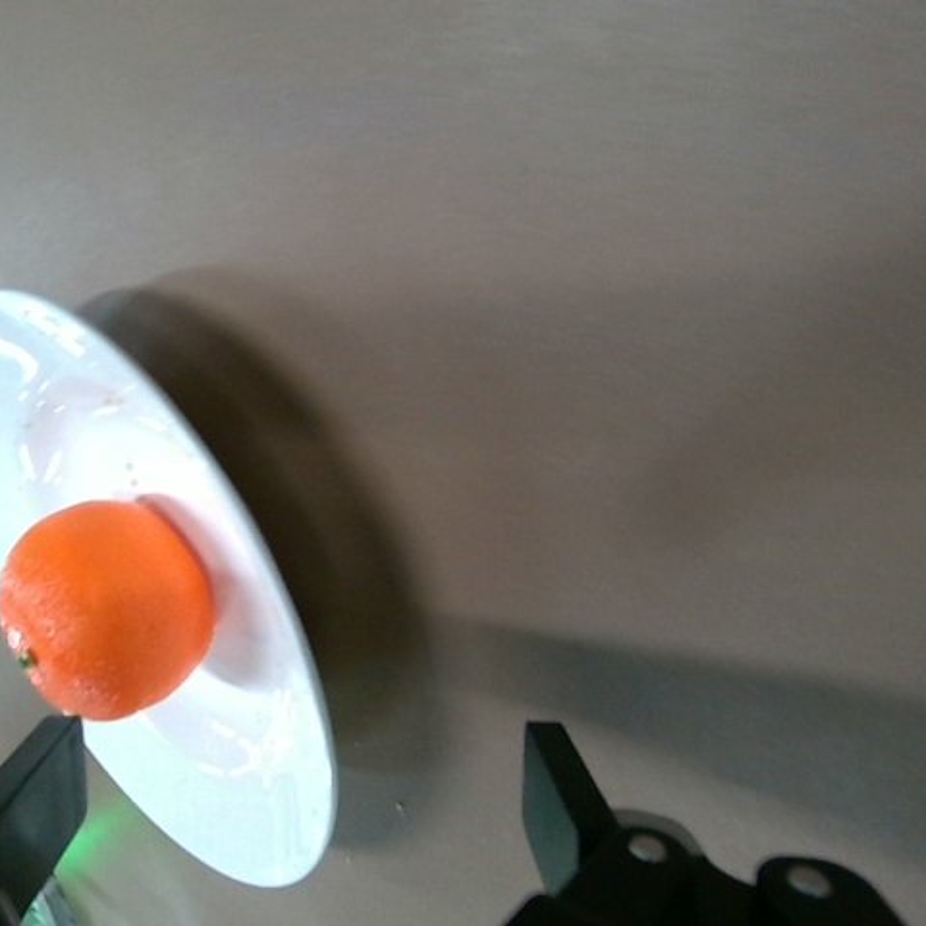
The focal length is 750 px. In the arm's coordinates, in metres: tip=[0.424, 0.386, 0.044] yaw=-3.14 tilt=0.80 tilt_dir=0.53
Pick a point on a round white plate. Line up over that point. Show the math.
Round white plate: pixel (53, 423)
Where the gripper would land: (435, 631)
Gap right in the image ≈ -0.172 m
Gap up in the image ≈ 0.012 m
Image right, in the arm's axes = (cos(yaw), sin(yaw)) = (cos(-3.14), sin(-3.14)) = (-1.000, -0.002)
Image up, in the arm's axes = (-sin(yaw), cos(yaw)) = (0.002, -1.000)
Move = gap right × image right + gap up × image up = -0.172 × (-1.000, -0.002) + 0.012 × (0.002, -1.000) = (0.172, -0.012) m
Target = tip + move = (0.424, 0.386) + (0.172, -0.012) = (0.596, 0.374) m
Distance to move = √(0.172² + (-0.012)²) = 0.172 m
Lined up before the move (within 0.02 m)? 0.172 ≥ 0.02, so no
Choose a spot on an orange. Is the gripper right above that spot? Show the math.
Orange: pixel (105, 599)
Where the gripper would land: (435, 631)
Gap right in the image ≈ -0.093 m
Gap up in the image ≈ -0.012 m, after correcting for the viewing angle (in raw pixels, the point is above the landing spot)
Image right, in the arm's axes = (cos(yaw), sin(yaw)) = (cos(-3.14), sin(-3.14)) = (-1.000, -0.002)
Image up, in the arm's axes = (-sin(yaw), cos(yaw)) = (0.002, -1.000)
Move = gap right × image right + gap up × image up = -0.093 × (-1.000, -0.002) + (-0.012) × (0.002, -1.000) = (0.093, 0.012) m
Target = tip + move = (0.424, 0.386) + (0.093, 0.012) = (0.517, 0.398) m
Distance to move = √(0.093² + 0.012²) = 0.094 m
Lined up (within 0.02 m)? 0.094 ≥ 0.02, so no
